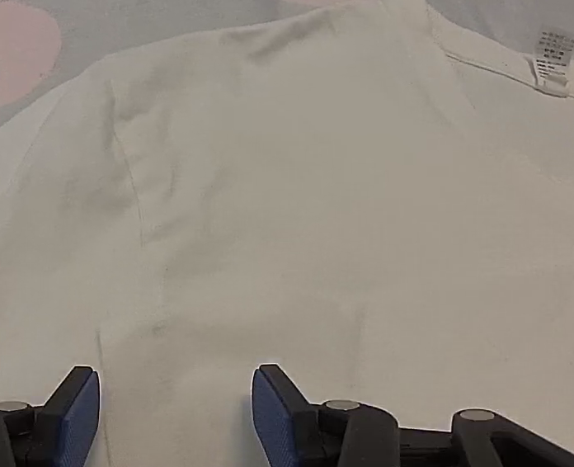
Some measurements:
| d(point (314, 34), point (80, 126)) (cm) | 12.3 |
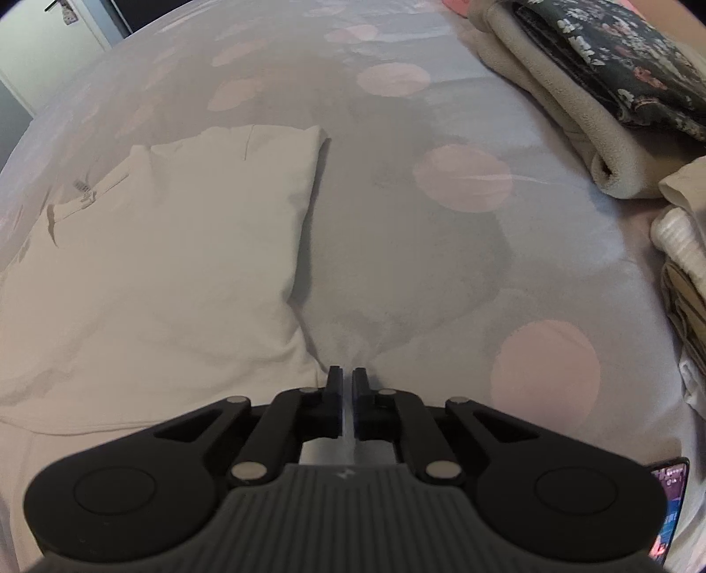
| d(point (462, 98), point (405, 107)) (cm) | 5.5 |
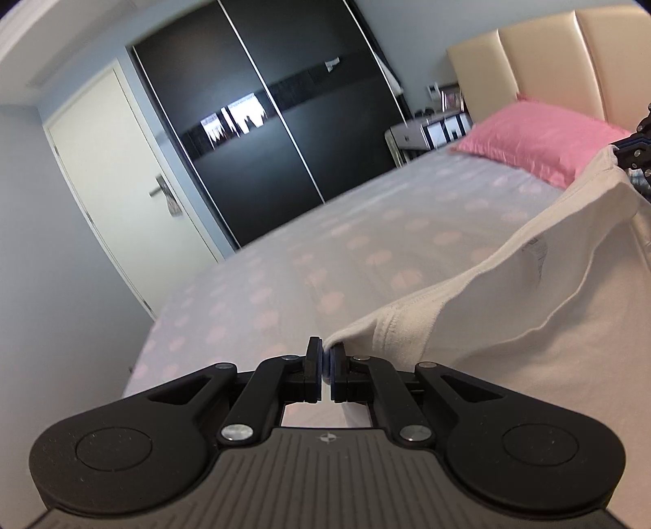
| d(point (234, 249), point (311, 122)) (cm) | 113.7 |
